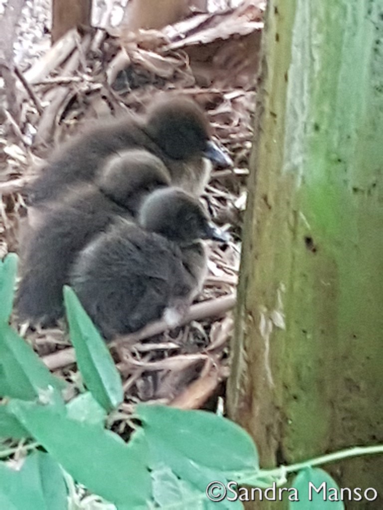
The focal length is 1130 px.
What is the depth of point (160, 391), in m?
0.757
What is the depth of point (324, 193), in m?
0.538
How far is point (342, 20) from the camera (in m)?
0.520
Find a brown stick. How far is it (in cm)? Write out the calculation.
Pixel: (152, 328)
Edge pixels: (46, 364), (235, 300)
Size in pixels = √((235 − 46)² + (364 − 300)²) = 200 px
Real size ≈ 14.1 cm
Depth = focal length × real size / size in pixels = 1130 × 14.1 / 200 = 79.7 cm
